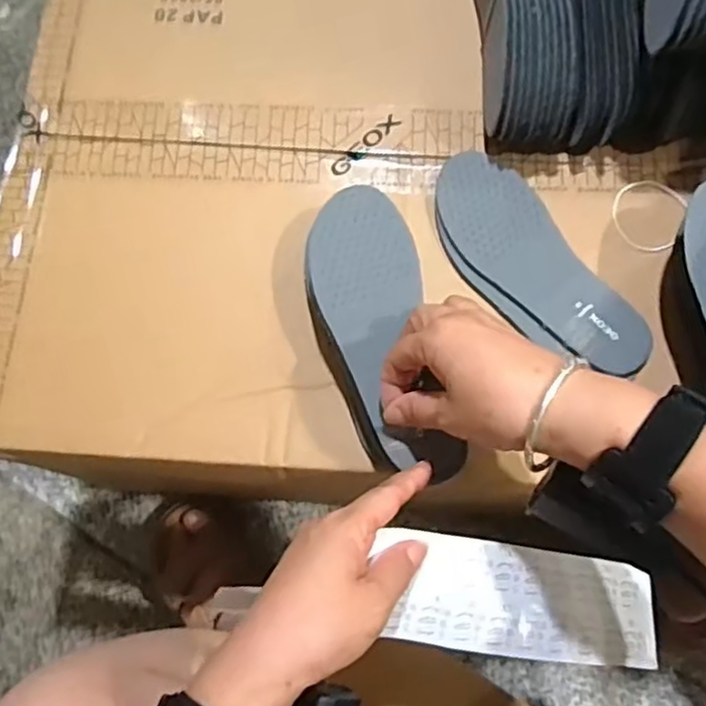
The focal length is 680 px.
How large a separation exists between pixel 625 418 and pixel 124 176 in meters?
0.40

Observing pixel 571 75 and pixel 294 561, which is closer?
pixel 294 561

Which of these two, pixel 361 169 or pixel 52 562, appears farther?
pixel 52 562

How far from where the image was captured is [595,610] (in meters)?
0.41

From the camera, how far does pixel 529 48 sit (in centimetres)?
45.3

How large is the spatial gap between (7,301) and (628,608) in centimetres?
46.9

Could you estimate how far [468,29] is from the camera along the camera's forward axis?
1.820 ft

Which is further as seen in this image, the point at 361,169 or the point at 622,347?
the point at 361,169

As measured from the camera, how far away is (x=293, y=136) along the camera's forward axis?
518mm

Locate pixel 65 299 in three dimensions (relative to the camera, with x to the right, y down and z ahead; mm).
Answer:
(-208, -39, 491)

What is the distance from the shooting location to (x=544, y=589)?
1.304 ft

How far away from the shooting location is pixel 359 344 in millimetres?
435

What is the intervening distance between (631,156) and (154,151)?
1.182ft

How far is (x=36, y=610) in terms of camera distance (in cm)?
74.0

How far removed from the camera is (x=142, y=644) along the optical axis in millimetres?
409

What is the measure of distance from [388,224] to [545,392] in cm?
18.4

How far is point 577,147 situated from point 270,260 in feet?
0.79

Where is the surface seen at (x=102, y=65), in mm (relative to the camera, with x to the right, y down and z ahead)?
(-199, -228, 539)

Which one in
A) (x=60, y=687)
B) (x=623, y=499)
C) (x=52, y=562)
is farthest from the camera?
(x=52, y=562)

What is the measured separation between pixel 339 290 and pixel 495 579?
0.657ft

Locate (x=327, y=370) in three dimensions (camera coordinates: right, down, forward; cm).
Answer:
(-1.7, 1.2, 47.0)

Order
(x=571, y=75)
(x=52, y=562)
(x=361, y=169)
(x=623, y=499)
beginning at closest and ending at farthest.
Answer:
1. (x=623, y=499)
2. (x=571, y=75)
3. (x=361, y=169)
4. (x=52, y=562)

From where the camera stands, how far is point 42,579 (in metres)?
0.75
